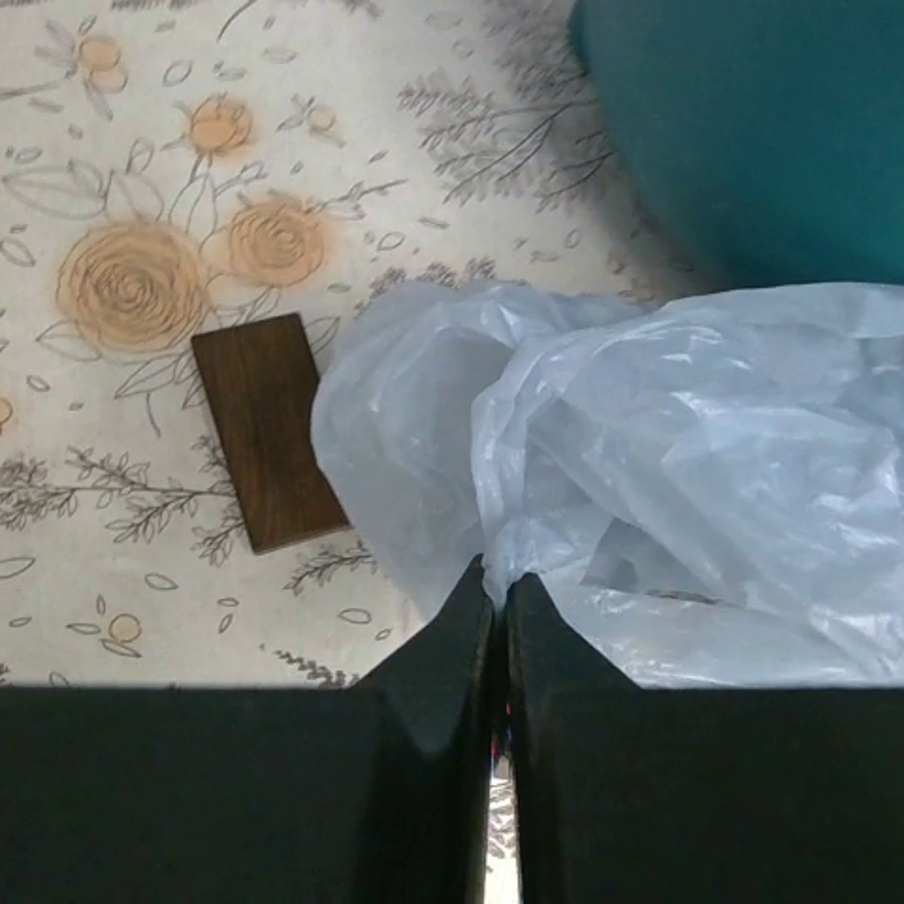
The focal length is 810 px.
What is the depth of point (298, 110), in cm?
24.6
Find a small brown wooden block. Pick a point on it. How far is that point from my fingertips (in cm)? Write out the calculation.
Where the fingertips would meet: at (504, 563), depth ≈ 14.9 cm
Small brown wooden block: at (255, 358), depth ≈ 21.5 cm
Ahead = object depth − fingertip depth = 21.5 − 14.9 = 6.6 cm
Right of the fingertips ≈ -6.7 cm
Down from the fingertips ≈ -4.6 cm
Distance = √(ahead² + right² + down²) = √(6.6² + (-6.7)² + (-4.6)²) = 10.5 cm
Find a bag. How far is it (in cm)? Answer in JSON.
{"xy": [825, 484], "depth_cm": 16.9}
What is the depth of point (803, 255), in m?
0.205
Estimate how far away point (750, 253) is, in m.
0.218
